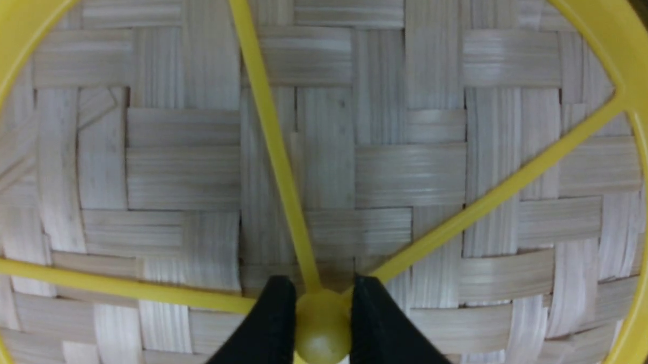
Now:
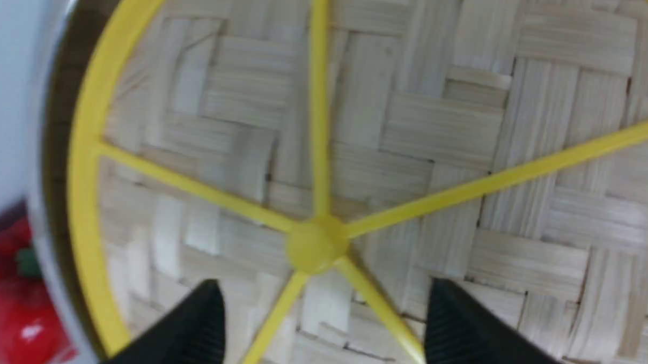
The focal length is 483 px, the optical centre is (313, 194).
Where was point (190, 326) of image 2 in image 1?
on the gripper
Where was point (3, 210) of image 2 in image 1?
hidden
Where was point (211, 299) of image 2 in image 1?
on the gripper
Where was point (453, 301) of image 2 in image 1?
on the gripper
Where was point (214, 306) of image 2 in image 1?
on the gripper
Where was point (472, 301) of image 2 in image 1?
on the gripper
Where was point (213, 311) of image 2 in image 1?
on the gripper
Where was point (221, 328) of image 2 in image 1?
on the gripper
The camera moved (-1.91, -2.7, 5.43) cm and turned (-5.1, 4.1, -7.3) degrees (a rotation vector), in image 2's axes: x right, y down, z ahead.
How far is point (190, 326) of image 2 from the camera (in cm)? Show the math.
In image 1: it moves with the camera, so can't triangulate
Depth ≈ 9.1 cm
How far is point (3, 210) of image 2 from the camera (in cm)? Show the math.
In image 1: hidden, so can't triangulate
Depth ≈ 23.5 cm
